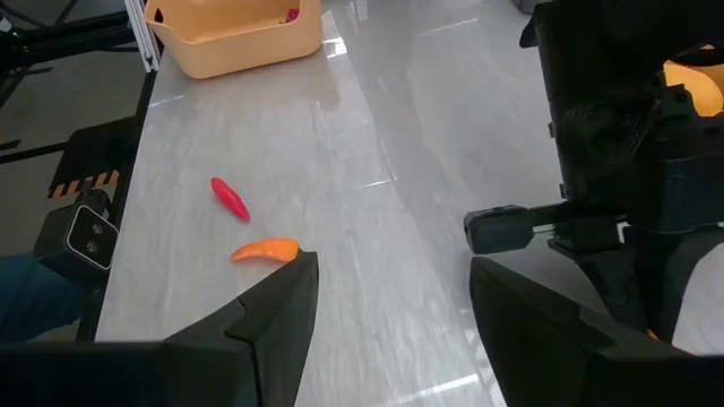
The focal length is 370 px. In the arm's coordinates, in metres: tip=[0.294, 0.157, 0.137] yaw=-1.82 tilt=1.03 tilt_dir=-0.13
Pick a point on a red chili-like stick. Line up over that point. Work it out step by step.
Red chili-like stick: at (230, 198)
Going straight down, the gripper lands at: (426, 381)
Gap right in the image ≈ -0.153 m
Gap up in the image ≈ 0.147 m
Image right, in the arm's axes = (cos(yaw), sin(yaw)) = (cos(-1.82), sin(-1.82)) = (-0.247, -0.969)
Image up, in the arm's axes = (-sin(yaw), cos(yaw)) = (0.969, -0.247)
Move = gap right · image right + gap up · image up = -0.153 · (-0.247, -0.969) + 0.147 · (0.969, -0.247) = (0.180, 0.112) m
Goal = tip + move = (0.294, 0.157) + (0.180, 0.112) = (0.474, 0.269) m
Distance to move = √(0.180² + 0.112²) = 0.212 m
Lined up to begin with (within 0.02 m)? 0.212 ≥ 0.02, so no
